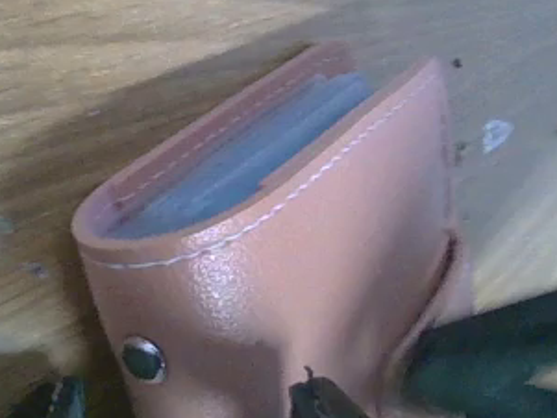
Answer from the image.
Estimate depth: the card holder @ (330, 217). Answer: 10 centimeters
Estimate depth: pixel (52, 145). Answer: 9 centimeters
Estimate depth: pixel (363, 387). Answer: 12 centimeters
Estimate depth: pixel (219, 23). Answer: 11 centimeters
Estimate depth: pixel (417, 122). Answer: 12 centimeters
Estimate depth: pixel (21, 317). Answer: 9 centimeters
